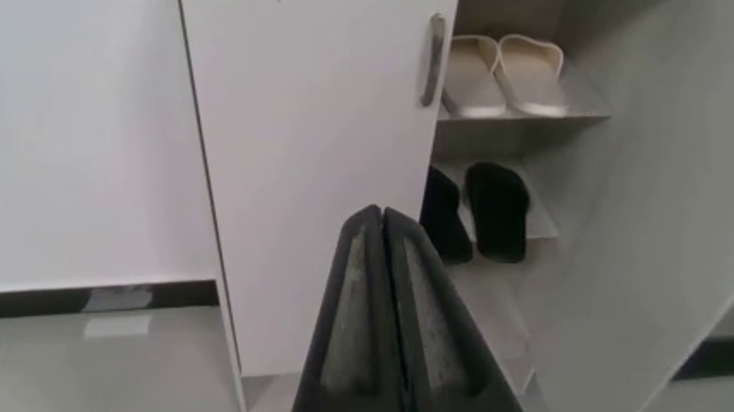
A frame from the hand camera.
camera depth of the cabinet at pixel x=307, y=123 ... 65.0 cm
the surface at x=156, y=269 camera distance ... 105.9 cm
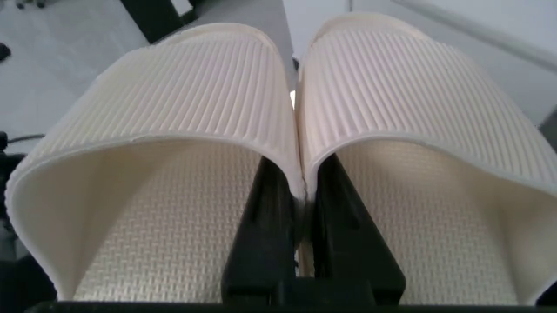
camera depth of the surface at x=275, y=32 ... 145.2 cm
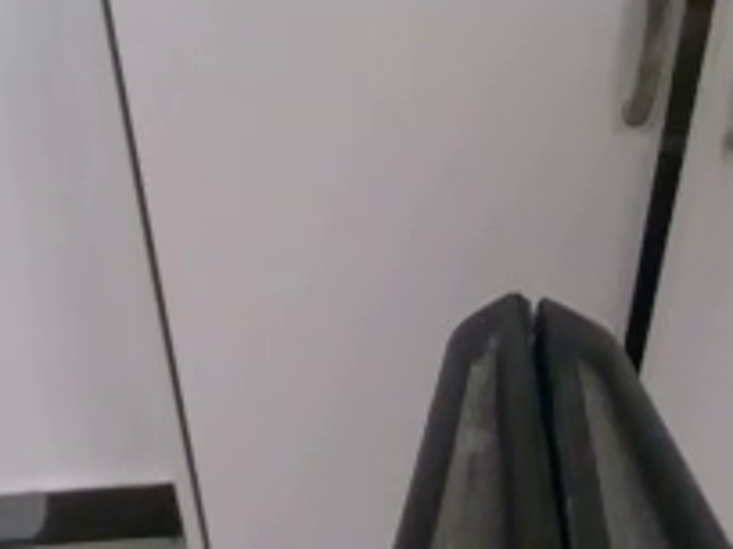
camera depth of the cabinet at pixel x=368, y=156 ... 62.1 cm
